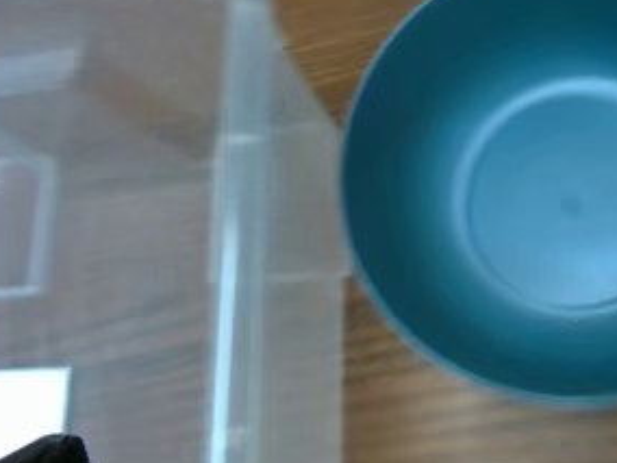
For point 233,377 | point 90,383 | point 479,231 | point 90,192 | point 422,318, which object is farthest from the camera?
point 90,192

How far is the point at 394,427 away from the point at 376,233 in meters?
0.088

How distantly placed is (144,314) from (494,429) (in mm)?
178

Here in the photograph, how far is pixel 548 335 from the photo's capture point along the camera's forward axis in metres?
0.274

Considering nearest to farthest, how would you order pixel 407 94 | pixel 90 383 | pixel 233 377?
1. pixel 233 377
2. pixel 407 94
3. pixel 90 383

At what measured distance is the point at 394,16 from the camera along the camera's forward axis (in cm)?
34.4

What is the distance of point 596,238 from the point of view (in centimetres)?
28.0

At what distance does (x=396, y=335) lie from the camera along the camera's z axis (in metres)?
0.308

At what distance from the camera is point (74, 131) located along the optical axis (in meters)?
0.373

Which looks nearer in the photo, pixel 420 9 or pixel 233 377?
pixel 233 377

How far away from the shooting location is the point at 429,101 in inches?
11.36

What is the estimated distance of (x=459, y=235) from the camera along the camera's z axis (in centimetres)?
30.2

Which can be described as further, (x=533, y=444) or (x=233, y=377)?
(x=533, y=444)

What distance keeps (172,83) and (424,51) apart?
111mm

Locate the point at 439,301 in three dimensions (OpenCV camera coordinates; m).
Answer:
(0.053, 0.028, 0.279)

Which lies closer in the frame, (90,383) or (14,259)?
(90,383)

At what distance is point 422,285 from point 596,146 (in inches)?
3.84

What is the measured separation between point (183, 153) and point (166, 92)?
0.055m

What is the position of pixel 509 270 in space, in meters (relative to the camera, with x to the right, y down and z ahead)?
(0.086, 0.017, 0.292)

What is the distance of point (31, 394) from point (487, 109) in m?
0.263

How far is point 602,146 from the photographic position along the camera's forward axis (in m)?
0.287

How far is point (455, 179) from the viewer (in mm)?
305

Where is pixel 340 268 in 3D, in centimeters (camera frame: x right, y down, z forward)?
(1.5, 1.7, 31.9)
